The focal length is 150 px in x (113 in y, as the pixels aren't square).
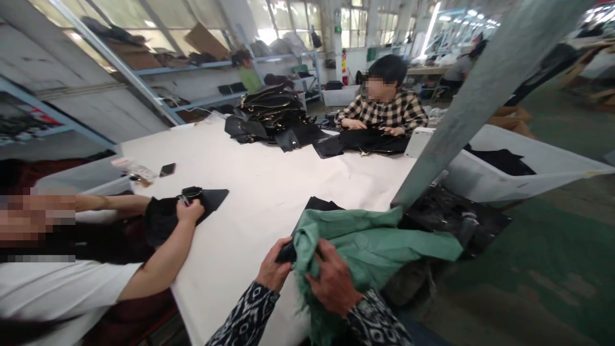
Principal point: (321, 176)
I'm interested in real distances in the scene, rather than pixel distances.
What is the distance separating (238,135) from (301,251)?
1323mm

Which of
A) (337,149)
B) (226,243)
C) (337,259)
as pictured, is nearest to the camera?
(337,259)

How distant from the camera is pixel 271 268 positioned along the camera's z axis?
11.94 inches

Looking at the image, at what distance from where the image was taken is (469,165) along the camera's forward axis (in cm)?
84.3

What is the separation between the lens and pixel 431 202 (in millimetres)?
693

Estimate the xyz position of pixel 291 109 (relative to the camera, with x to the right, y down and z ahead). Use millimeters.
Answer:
(-189, -565, 951)

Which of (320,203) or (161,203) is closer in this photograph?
(320,203)

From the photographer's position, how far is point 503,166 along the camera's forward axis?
1098 mm

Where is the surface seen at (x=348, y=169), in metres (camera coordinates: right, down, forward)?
(0.141, -0.047, 0.755)

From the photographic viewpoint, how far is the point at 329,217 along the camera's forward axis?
351 mm

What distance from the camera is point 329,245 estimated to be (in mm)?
312

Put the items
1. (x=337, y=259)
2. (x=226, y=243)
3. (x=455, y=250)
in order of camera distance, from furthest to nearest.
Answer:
(x=226, y=243), (x=455, y=250), (x=337, y=259)

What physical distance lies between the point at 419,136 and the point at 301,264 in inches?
15.13

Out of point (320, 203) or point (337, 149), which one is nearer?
point (320, 203)

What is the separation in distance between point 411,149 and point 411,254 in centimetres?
32.9

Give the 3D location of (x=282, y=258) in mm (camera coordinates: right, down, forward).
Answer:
(-84, 236, 321)

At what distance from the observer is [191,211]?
1.974ft

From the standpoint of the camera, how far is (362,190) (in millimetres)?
631

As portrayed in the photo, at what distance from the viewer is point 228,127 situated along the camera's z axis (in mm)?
1195

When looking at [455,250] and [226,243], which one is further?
[226,243]

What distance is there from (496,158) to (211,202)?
1882mm

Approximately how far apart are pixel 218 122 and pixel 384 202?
83.24 inches

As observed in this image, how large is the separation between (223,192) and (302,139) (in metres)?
0.641
